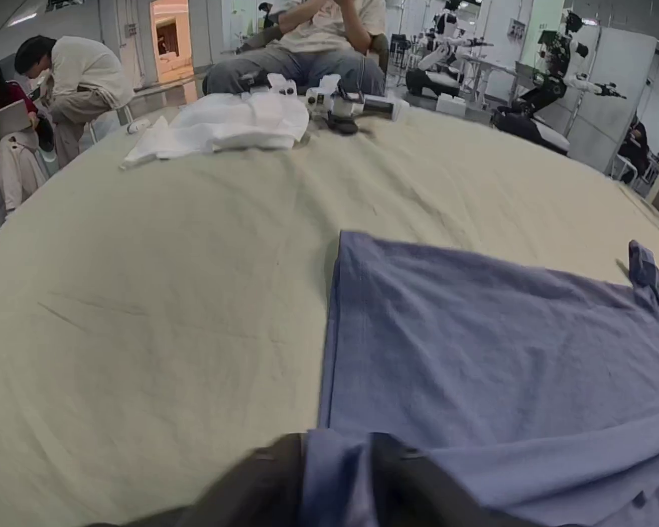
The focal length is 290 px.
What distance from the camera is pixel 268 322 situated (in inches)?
7.87

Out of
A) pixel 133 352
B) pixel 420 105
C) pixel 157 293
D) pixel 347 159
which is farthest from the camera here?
pixel 420 105

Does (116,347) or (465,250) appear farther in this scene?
(465,250)

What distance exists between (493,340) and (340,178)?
26.1 cm

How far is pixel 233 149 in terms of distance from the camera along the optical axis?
0.432 m

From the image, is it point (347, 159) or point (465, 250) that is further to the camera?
point (347, 159)

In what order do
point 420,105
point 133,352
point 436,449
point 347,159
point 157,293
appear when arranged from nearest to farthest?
point 436,449, point 133,352, point 157,293, point 347,159, point 420,105

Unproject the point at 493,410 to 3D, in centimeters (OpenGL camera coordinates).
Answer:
(11.2, -9.6, -15.3)

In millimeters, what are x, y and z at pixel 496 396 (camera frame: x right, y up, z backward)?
(118, -89, -160)

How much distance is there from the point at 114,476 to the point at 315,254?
23.3 cm

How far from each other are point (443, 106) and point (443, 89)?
0.533 meters

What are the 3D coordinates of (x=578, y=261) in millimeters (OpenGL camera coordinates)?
(327, 18, -282)

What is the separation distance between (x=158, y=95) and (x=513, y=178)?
232.09 inches

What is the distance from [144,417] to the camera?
0.463ft

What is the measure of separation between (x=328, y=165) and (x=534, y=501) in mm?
417

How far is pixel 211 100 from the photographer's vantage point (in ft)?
1.634

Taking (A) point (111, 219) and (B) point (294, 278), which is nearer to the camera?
(B) point (294, 278)

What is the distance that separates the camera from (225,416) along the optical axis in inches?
5.84

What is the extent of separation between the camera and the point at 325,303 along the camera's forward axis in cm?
21.3

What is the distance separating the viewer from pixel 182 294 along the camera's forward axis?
0.216 metres

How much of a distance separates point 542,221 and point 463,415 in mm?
337

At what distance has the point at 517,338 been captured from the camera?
0.642 feet

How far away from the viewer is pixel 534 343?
0.192 meters
